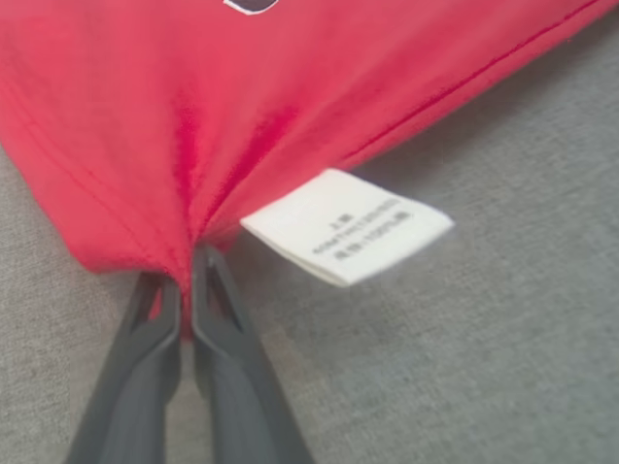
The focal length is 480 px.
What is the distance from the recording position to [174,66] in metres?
0.172

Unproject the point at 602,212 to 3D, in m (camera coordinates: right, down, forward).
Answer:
(0.083, -0.006, 0.160)

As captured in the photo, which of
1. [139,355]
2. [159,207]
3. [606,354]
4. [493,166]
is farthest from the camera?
[493,166]

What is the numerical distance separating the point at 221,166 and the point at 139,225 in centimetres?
2.9

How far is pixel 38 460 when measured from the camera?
119 millimetres

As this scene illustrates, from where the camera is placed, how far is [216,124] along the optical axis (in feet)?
0.498

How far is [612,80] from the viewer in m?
0.189

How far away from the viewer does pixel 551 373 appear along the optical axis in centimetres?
13.7

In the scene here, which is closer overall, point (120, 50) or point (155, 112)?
point (155, 112)

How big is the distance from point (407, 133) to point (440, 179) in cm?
2.4

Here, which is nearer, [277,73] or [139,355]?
[139,355]

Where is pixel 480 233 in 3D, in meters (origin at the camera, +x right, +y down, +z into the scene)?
(0.049, 0.000, 0.156)

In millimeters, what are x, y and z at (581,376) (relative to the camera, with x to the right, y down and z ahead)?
(65, 35, 137)

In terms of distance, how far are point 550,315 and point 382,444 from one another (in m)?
0.056

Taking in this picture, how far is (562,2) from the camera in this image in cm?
18.9

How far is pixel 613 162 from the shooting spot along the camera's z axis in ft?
0.557

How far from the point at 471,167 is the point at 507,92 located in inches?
1.48

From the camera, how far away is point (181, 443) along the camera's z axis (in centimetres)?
12.3

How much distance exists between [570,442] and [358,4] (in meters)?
0.157

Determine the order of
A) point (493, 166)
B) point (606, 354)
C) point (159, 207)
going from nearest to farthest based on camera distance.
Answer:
point (159, 207) → point (606, 354) → point (493, 166)

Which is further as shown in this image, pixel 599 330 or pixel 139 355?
pixel 599 330

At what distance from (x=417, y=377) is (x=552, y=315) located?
0.130 feet

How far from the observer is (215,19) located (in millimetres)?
195
